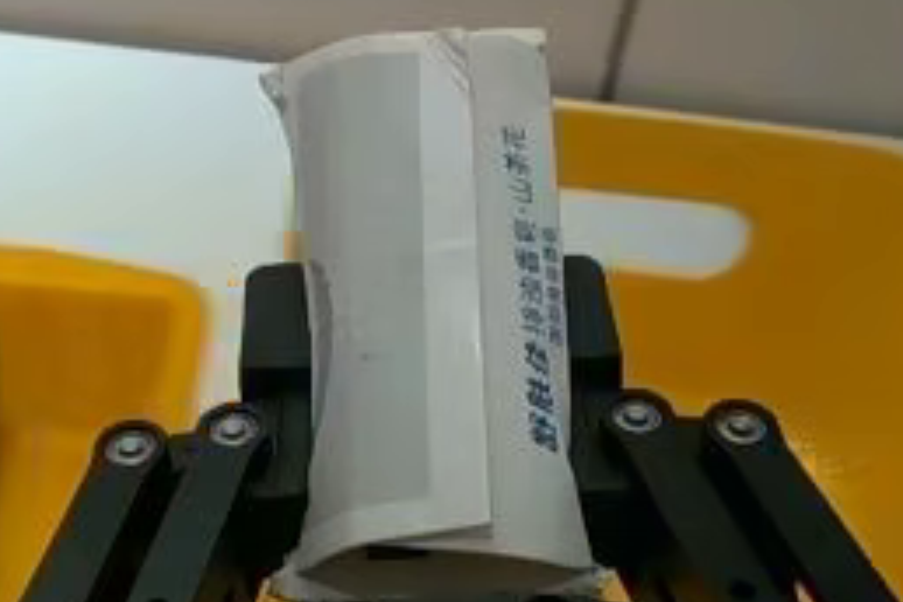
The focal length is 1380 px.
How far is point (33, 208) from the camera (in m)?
0.528
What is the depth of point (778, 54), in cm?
58.3
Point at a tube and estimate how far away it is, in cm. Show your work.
Pixel: (425, 302)
Endpoints: (308, 320), (563, 306)
Size in the image = √((563 - 308)² + (320 - 306)²) = 255 px
Real size ≈ 2.9 cm
Distance from the camera = focal length · real size / size in the image = 1380 · 2.9 / 255 = 15.7 cm
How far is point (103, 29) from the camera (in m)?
0.609
